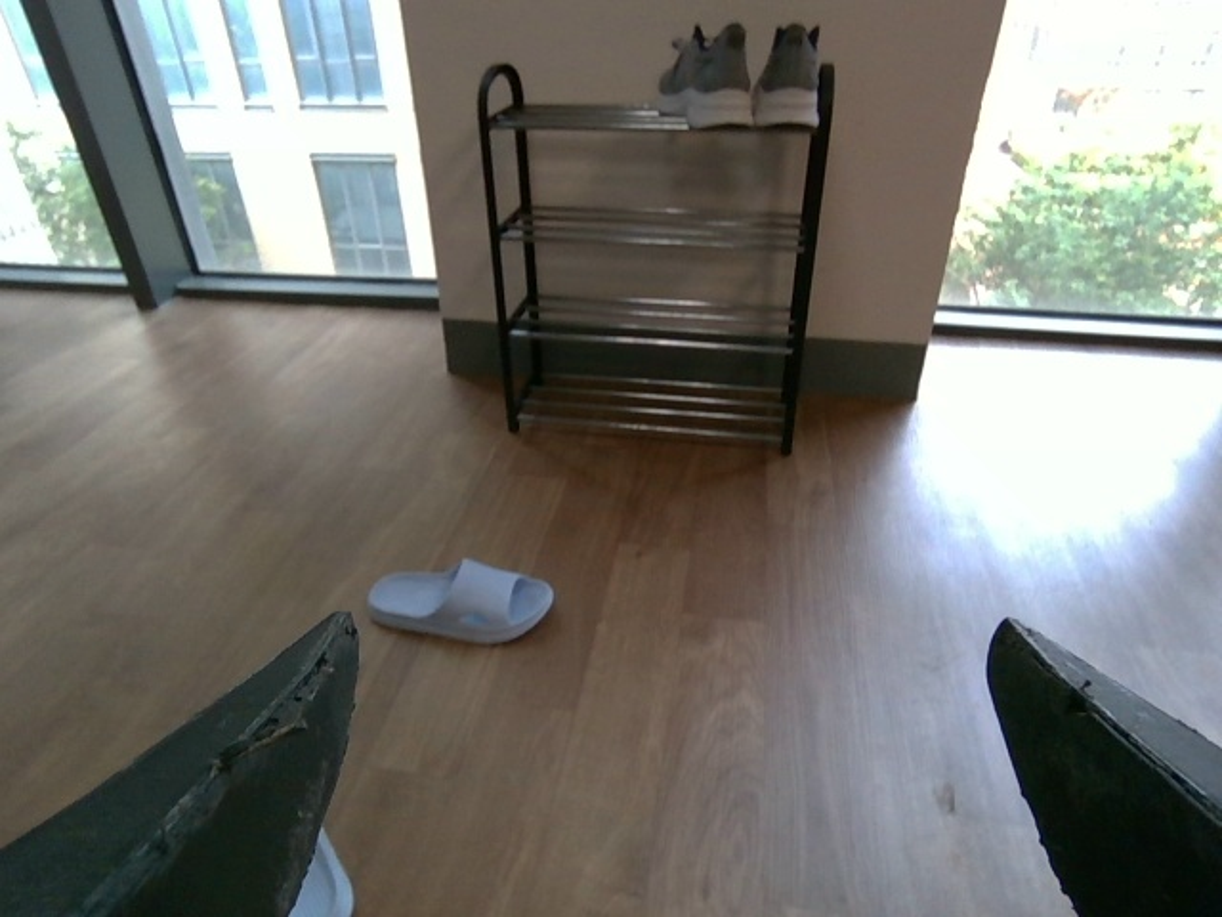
in this photo, which way does the shoe rack located at [711, 409] have to slide to end up at the pale blue rubber slide sandal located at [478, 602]: right or left? -> left
Direction in the image for moving the pale blue rubber slide sandal to the grey sneaker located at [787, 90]? Answer up or down. -> up
which way does the grey sneaker need to move to get to the pale blue rubber slide sandal? left or right? -> left
To get the shoe rack located at [711, 409] onto the grey sneaker, is the required image direction down or up? -> up
Does the pale blue rubber slide sandal measure less than 0.05 m in width? (yes/no) -> No
